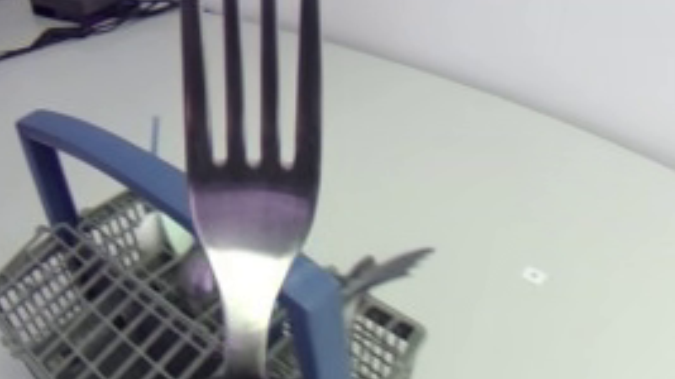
From the lens, pixel (403, 61) is about 79 centimeters away.
The camera sees pixel (355, 375) at a depth of 26 centimeters.
The distance from pixel (577, 332) to the basket at (147, 306) is 32 centimeters.
The distance between the lens and the basket at (147, 306) is 28 centimeters.
The vector from pixel (41, 360) to pixel (403, 61) has a length of 65 centimeters.
From where the picture was taken, pixel (41, 360) is about 25 centimeters away.
Pixel (468, 276) sits 46 centimeters from the camera.
